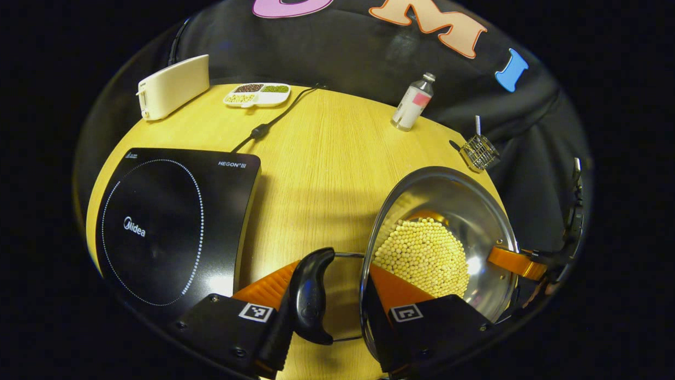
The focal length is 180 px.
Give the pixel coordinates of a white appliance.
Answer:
(172,87)

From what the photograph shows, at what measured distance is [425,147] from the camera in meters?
0.389

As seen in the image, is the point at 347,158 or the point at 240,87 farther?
the point at 240,87

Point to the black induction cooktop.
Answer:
[169,226]

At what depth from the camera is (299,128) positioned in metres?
0.310

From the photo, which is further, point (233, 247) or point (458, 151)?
point (458, 151)

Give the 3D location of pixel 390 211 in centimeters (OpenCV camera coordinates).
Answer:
(5.2, 2.4, 16.4)

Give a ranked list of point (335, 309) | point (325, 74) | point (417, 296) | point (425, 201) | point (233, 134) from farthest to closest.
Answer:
point (325, 74)
point (233, 134)
point (425, 201)
point (335, 309)
point (417, 296)

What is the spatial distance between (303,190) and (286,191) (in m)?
0.022

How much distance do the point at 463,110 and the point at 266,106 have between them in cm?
64.3

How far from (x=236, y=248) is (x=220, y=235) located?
0.065 ft

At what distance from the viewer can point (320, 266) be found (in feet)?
0.389

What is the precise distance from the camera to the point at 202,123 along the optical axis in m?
0.257

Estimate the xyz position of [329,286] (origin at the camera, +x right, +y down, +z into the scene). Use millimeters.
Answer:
(-8, 119, 163)

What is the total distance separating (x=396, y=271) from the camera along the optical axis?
0.534ft

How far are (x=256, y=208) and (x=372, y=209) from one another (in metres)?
0.155

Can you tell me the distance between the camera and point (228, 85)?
37.4 centimetres

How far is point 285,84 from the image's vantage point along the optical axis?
39.0 centimetres

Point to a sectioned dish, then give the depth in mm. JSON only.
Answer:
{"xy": [256, 94], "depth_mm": 332}

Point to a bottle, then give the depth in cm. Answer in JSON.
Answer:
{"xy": [414, 102], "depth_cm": 33.5}

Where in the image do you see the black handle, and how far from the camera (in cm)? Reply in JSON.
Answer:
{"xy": [310, 297], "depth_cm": 9.0}

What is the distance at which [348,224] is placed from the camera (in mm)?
218

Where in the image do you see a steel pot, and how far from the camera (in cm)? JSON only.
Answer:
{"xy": [464, 209], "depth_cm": 19.6}
